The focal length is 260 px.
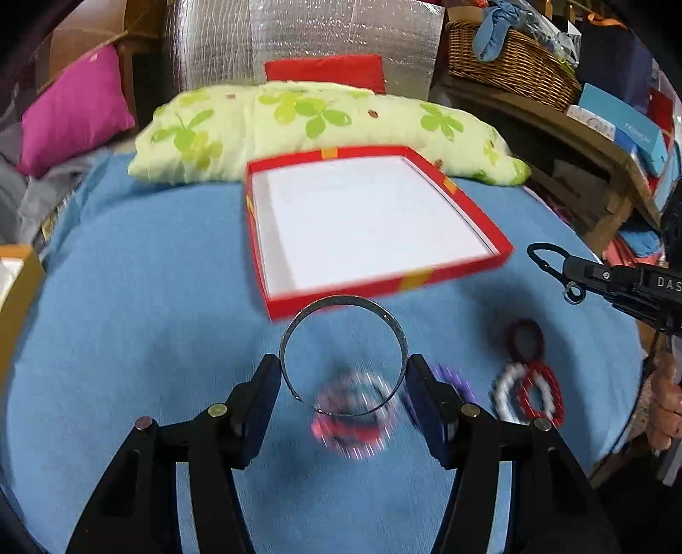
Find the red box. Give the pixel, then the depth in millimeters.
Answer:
(469,264), 229 millimeters

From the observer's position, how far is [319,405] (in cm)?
15.2

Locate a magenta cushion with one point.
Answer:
(73, 111)

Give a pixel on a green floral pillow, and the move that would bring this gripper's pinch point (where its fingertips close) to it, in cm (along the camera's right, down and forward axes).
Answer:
(299,124), offset (-6.4, -29.3, 20.7)

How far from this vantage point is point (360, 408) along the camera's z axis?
0.499 ft

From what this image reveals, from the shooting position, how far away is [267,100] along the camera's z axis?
333 millimetres

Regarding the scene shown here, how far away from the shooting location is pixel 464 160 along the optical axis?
1.322ft

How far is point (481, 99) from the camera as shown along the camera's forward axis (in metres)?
0.598

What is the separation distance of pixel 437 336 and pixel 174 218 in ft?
1.114

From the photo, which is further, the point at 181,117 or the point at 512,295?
the point at 181,117

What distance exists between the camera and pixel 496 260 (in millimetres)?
243

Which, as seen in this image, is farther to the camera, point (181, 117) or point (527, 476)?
point (181, 117)

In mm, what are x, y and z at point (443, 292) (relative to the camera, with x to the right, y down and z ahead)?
(92, 0, 223)

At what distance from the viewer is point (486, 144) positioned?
411 mm

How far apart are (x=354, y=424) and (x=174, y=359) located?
0.136 m

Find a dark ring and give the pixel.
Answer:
[524, 341]

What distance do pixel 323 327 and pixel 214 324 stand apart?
8.6cm

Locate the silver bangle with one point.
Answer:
(341, 307)

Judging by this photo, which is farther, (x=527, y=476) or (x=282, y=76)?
(x=282, y=76)

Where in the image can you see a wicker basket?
[512,60]

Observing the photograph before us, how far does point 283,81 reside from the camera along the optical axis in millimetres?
668

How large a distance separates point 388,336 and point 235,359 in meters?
0.111

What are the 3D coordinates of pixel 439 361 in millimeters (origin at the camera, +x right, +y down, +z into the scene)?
(72, 50, 177)
